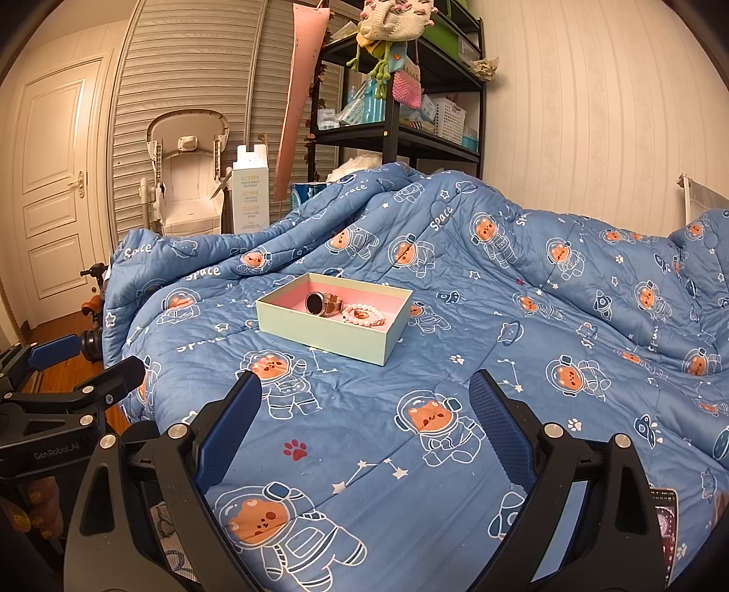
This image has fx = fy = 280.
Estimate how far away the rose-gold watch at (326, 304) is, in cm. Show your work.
Physical size: about 6.0 cm
Edge pixels: (305, 302), (341, 306)
Size in pixels = sqrt((341 - 305)^2 + (306 - 302)^2) = 36 px
Depth = focal length * physical size / size in pixels = 280 * 6.0 / 36 = 46.7 cm
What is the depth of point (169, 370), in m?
0.277
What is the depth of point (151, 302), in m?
0.401
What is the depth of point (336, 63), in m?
1.015
